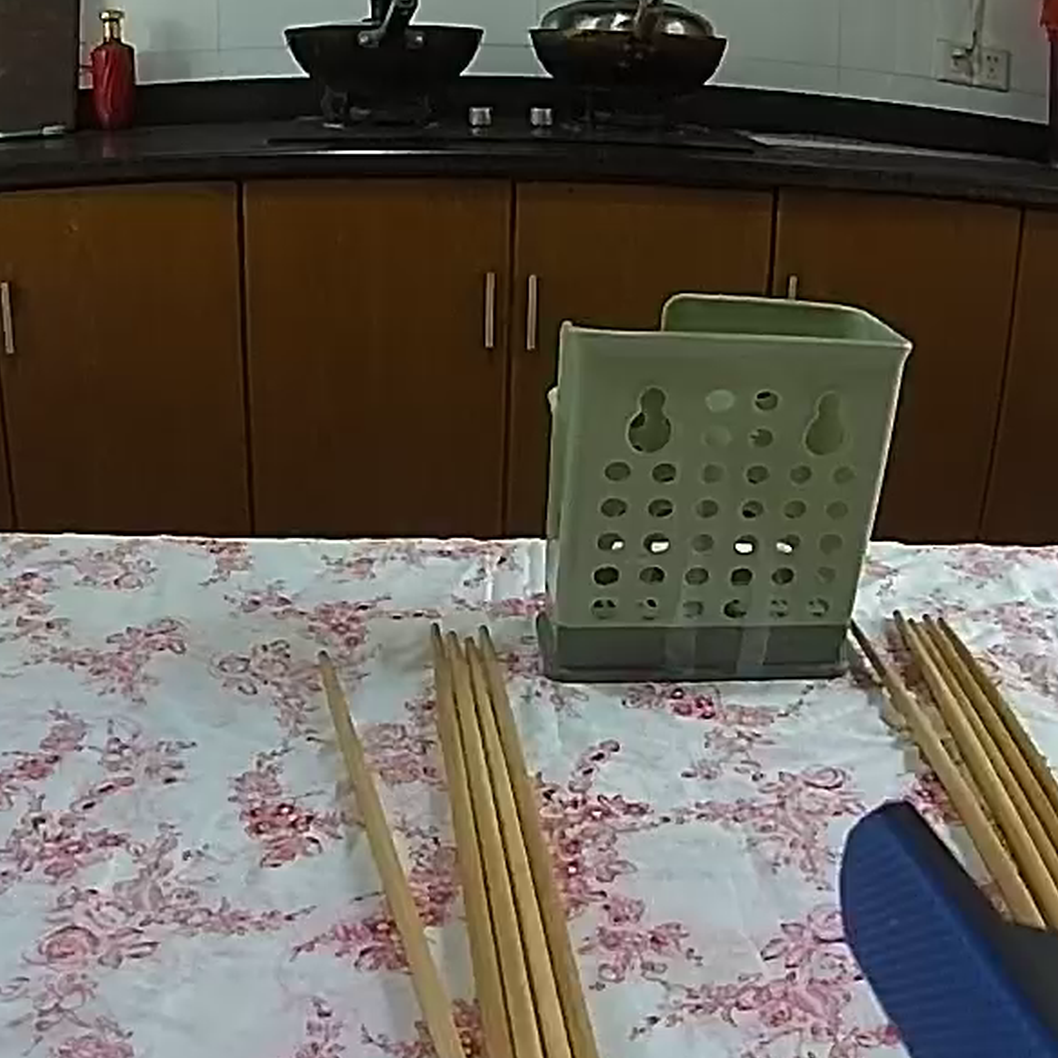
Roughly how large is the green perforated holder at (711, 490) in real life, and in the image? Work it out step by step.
Real size ~ 15.7 cm
Edges: (711, 679), (737, 296)
Size in pixels = sqrt((737 - 711)**2 + (679 - 296)**2) = 384 px
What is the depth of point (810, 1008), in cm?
26.6
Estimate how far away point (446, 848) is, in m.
0.34
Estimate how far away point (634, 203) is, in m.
1.47
